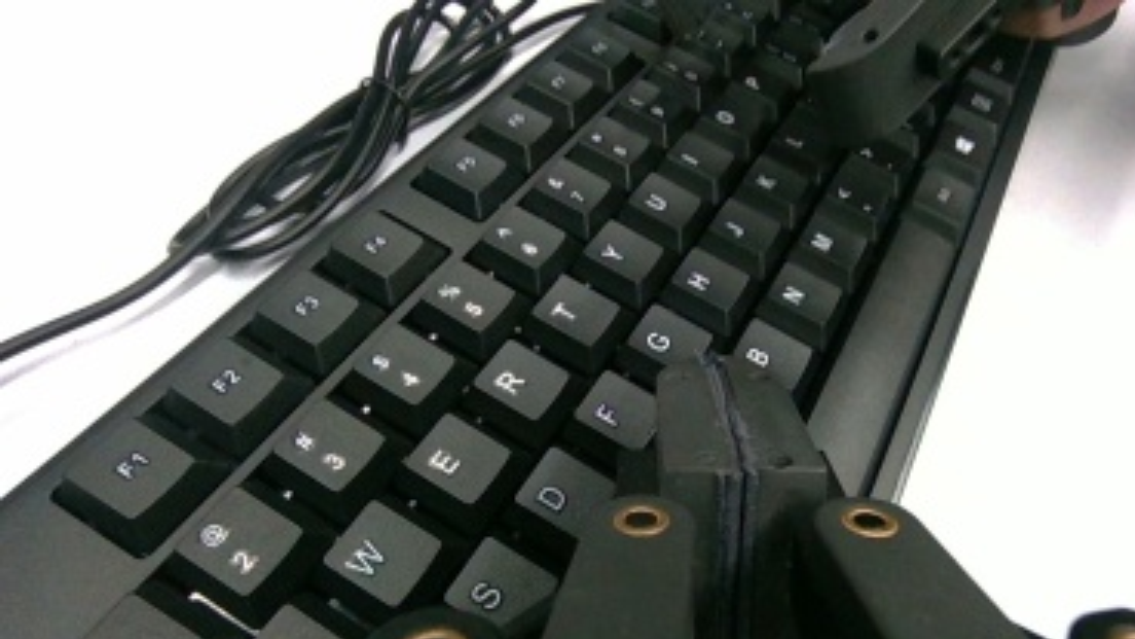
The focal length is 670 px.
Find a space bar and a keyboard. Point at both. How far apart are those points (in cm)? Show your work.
Space bar: at (855, 412), depth ≈ 13.3 cm
Keyboard: at (353, 470), depth ≈ 11.0 cm
Gap in the image plane ≈ 9.0 cm
Depth gap = 13.3 - 11.0 = 2.3 cm
Distance = √(gap in the image plane² + depth gap²) = √(9.0² + 2.3²) = 9.3 cm
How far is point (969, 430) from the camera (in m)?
0.153
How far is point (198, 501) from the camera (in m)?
0.106
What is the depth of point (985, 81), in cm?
20.4
